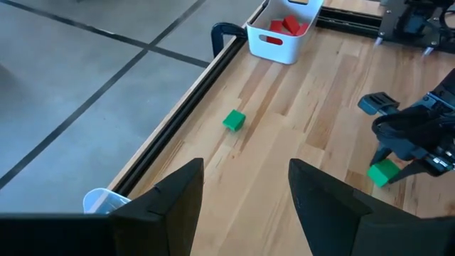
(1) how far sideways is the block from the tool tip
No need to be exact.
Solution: 9 in to the right
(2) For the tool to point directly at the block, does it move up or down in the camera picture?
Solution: down
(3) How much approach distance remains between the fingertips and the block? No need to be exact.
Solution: 9 in
